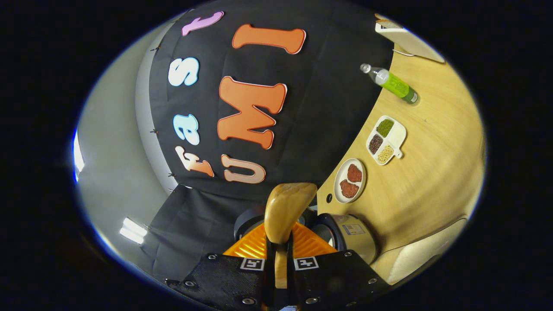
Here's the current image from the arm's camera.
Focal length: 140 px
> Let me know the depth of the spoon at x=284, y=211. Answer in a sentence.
Measured from the camera, the spoon at x=284, y=211 is 3.5 in away.
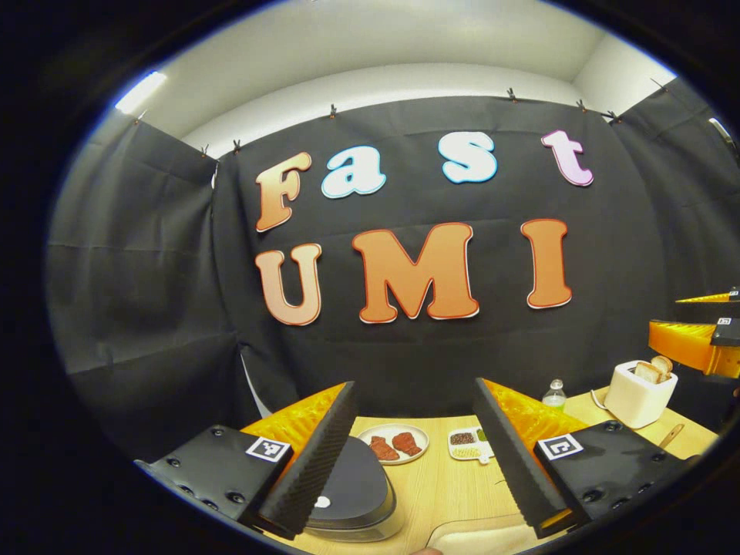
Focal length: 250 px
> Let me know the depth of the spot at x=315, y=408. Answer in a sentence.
Measured from the camera, the spot at x=315, y=408 is 4.3 in away.
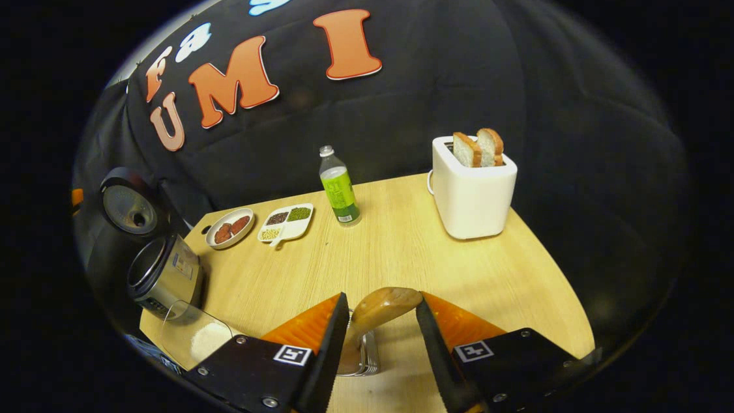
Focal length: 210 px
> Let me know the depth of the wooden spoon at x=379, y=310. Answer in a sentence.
Measured from the camera, the wooden spoon at x=379, y=310 is 4.7 in away.
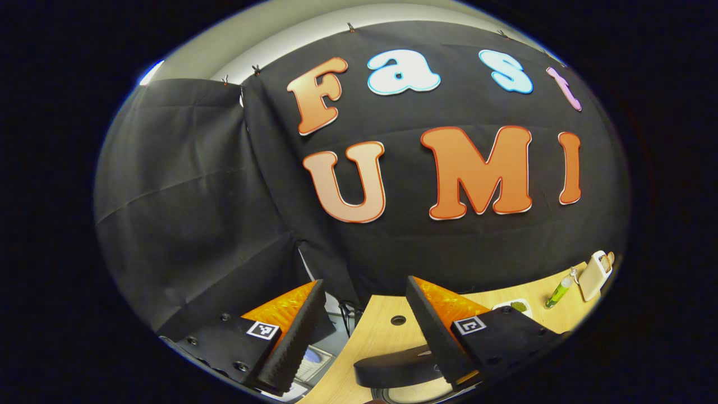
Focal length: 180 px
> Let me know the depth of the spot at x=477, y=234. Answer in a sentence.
Measured from the camera, the spot at x=477, y=234 is 19.1 in away.
